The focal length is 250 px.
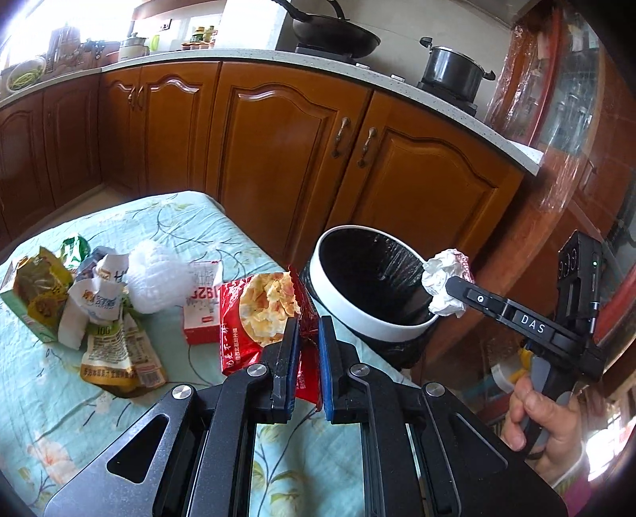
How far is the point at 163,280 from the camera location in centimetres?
18.2

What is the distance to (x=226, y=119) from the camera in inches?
24.54

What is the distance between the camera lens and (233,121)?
2.034 feet

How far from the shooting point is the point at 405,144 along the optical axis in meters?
0.51

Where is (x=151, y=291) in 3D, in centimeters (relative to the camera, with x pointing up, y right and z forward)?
(-2.5, -12.9, 17.4)

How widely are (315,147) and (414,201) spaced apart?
293 millimetres

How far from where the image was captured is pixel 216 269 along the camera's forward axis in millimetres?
246

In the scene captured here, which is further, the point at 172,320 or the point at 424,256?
the point at 424,256

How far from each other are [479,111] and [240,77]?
0.98 m

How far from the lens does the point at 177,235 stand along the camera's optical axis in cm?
30.7

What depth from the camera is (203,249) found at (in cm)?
30.2

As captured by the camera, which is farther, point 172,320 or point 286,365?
point 172,320

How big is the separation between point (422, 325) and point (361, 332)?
0.08 metres

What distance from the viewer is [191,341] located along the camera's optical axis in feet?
0.66

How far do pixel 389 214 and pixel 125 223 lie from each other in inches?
23.72

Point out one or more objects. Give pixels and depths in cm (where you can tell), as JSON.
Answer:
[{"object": "flat yellow packet", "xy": [115, 354], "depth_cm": 14.5}, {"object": "white-rimmed bin", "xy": [346, 318], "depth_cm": 26.5}, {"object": "green carton", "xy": [28, 294]}, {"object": "white foam net", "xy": [159, 278]}, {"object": "red snack wrapper", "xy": [258, 314], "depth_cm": 12.7}, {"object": "floral tablecloth", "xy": [60, 398]}]

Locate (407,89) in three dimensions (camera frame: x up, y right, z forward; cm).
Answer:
(37.8, 22.2, 40.7)

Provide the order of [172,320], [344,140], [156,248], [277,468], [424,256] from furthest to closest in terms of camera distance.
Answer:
[424,256] > [344,140] > [172,320] > [156,248] > [277,468]
